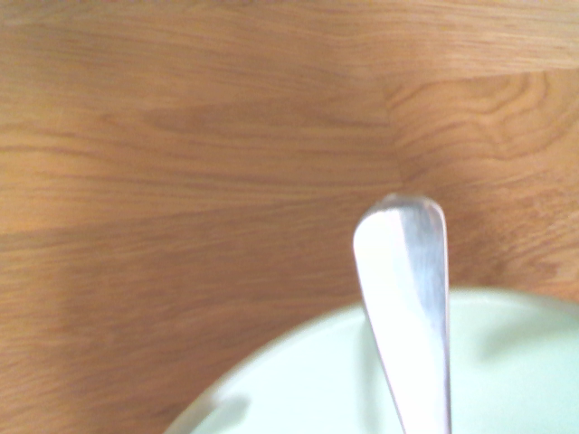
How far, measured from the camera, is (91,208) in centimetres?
22.5

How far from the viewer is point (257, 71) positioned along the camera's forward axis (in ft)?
0.82

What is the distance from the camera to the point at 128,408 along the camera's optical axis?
204mm

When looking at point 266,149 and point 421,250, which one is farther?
point 266,149

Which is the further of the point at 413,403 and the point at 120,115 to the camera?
the point at 120,115

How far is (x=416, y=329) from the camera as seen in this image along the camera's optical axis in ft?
0.43

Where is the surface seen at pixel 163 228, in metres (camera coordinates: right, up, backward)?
(-0.052, -0.007, -0.225)

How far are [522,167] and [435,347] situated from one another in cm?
14.0

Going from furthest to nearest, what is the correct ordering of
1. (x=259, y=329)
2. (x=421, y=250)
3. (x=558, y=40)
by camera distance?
(x=558, y=40)
(x=259, y=329)
(x=421, y=250)

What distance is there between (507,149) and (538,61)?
0.05 m

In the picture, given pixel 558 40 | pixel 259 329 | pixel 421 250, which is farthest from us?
pixel 558 40

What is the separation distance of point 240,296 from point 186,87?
0.10 metres

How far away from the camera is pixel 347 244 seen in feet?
0.75

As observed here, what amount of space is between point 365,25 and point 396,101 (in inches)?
1.62

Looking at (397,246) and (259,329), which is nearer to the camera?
(397,246)

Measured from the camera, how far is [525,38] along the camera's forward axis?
10.41 inches

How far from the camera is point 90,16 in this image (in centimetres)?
25.1

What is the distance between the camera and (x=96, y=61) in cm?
24.4

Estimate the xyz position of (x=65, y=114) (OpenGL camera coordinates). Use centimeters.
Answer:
(-9.6, 4.2, -23.6)

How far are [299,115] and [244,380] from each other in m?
0.14

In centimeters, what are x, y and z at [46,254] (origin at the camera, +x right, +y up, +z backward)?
(-9.6, -1.7, -21.8)

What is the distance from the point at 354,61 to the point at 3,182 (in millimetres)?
160

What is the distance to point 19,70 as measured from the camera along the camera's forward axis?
241 mm
